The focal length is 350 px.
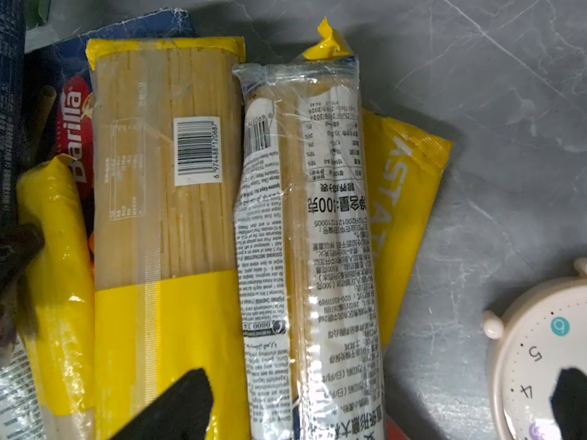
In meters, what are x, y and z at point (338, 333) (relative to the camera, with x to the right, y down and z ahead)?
(0.025, 0.055, 0.188)

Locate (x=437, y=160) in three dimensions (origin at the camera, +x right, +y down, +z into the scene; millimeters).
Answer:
(97, -38, 220)

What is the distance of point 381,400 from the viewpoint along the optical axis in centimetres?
19.3

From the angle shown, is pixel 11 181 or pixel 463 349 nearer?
pixel 463 349

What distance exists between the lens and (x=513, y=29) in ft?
0.720

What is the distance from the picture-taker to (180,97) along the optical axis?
0.728 ft

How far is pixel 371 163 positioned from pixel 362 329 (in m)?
0.101

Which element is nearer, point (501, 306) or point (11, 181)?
point (501, 306)

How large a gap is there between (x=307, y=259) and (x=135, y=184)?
10.1 cm

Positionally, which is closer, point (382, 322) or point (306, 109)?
point (306, 109)

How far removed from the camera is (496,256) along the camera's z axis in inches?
8.70

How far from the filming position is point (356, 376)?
0.187 meters

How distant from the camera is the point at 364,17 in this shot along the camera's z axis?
0.883 ft

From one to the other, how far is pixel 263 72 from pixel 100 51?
0.097 metres

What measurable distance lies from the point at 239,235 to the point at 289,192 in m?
0.037

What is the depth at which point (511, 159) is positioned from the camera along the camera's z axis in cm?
21.8

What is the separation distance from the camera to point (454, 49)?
0.237 meters
